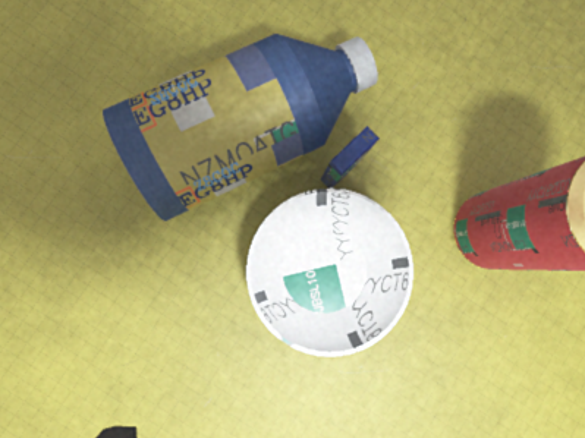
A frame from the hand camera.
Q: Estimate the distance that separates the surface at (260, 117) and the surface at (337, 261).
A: 4.2in
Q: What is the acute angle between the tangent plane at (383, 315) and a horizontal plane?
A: 67 degrees
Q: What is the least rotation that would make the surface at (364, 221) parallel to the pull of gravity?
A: 29 degrees
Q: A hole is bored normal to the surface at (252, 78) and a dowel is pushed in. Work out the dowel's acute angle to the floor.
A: 80 degrees
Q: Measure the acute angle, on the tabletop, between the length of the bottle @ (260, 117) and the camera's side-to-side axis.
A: 27 degrees
